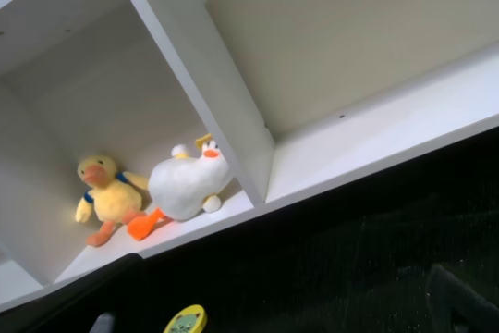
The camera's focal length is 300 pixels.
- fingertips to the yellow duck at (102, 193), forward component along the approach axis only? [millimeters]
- 293 millimeters
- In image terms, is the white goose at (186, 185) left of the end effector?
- yes
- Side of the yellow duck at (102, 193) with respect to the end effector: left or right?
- left
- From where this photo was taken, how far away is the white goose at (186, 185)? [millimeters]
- 346 millimeters
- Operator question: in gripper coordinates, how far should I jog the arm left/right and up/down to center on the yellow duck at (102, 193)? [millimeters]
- left 282 millimeters, down 167 millimeters
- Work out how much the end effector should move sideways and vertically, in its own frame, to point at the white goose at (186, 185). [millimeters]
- left 124 millimeters, down 106 millimeters
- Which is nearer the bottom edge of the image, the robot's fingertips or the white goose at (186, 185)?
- the robot's fingertips
